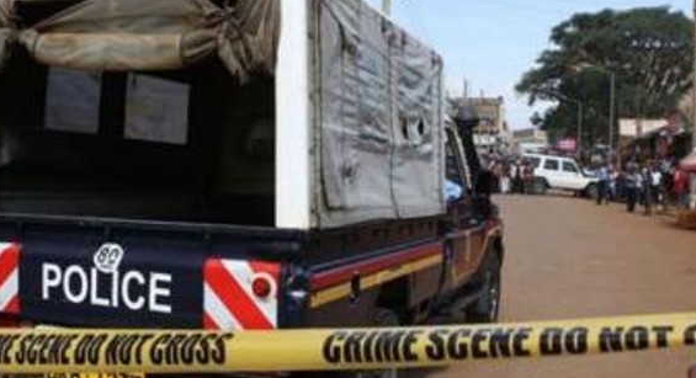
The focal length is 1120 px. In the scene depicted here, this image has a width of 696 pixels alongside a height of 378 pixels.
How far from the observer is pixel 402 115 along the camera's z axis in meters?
6.60

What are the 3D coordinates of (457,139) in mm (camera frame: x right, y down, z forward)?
(849, -382, 8671)

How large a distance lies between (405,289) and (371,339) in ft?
11.0

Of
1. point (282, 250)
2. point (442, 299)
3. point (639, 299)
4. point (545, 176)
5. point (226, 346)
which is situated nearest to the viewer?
point (226, 346)

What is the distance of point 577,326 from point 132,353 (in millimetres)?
1394

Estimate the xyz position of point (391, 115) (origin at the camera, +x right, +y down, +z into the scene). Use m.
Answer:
(0.24, -0.42, 6.35)

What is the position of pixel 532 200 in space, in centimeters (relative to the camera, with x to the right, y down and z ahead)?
(698, 42, 4238)

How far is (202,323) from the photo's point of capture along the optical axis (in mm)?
4899

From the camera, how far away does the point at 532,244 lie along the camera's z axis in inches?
826

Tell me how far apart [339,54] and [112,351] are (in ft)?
7.58

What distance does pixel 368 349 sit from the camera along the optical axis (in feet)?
9.85

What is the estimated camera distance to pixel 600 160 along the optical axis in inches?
2963

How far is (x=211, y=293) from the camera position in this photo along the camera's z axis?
4.88 meters

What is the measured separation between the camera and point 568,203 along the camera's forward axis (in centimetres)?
4036

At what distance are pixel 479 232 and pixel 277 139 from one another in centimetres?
437

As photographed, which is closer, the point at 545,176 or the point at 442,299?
the point at 442,299

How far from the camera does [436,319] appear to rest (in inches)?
306

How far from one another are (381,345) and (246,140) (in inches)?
180

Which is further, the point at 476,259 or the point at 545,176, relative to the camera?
the point at 545,176

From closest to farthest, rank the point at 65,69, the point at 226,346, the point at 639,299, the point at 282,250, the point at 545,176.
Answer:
the point at 226,346, the point at 282,250, the point at 65,69, the point at 639,299, the point at 545,176

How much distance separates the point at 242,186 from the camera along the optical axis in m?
7.48

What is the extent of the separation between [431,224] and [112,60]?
270cm
